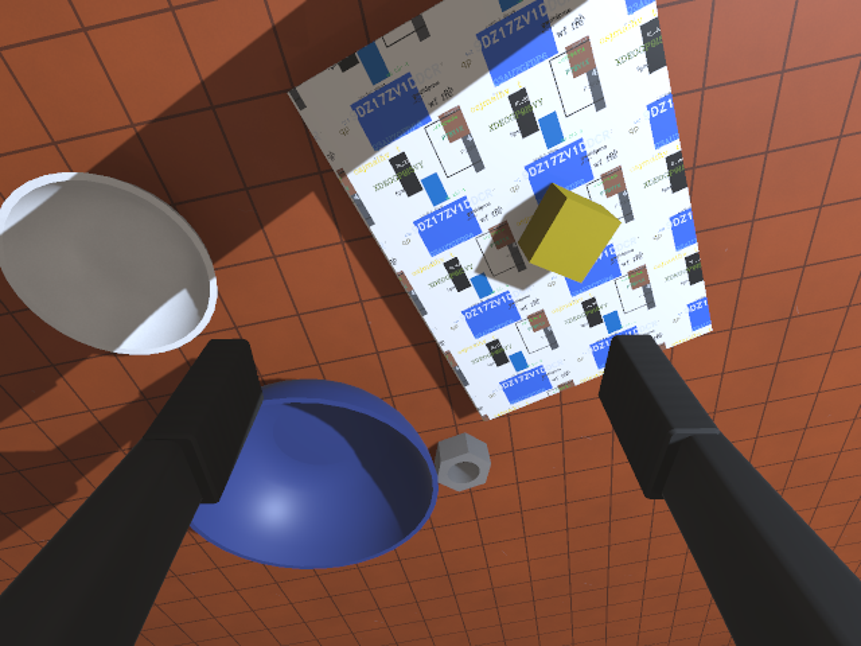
if the hand moves 20 centimetres straight ahead, does it still fall short of the nut at pixel (462,471)
1. Yes 2. No
2

How far does the arm still need to advance before the fingertips are even with the bowl at pixel (322,481)?
1. 60.4 centimetres 2. 6.0 centimetres 3. 28.0 centimetres 4. 13.0 centimetres
4

The spot at pixel (406,257): how far in front of the fingers, along the direction the hand points?
1. 6.9 centimetres 2. 12.5 centimetres 3. 3.8 centimetres 4. 22.7 centimetres
2

Estimate the left/right move needed to align the gripper with the block at pixel (567,233).
1. left: 5.7 centimetres 2. right: 5.7 centimetres
2

how far left or right do the fingers have to go to be in line with the book at pixel (483,163)
1. right: 2.3 centimetres 2. left: 2.3 centimetres
1

Determine the left-right offset of the nut at pixel (462,471) from the fingertips.
1. left: 2.2 centimetres 2. right: 2.2 centimetres
2

What's the distance between the gripper's fingertips and the bowl at pixel (106,263)?
1. 11.3 centimetres 2. 19.9 centimetres
2

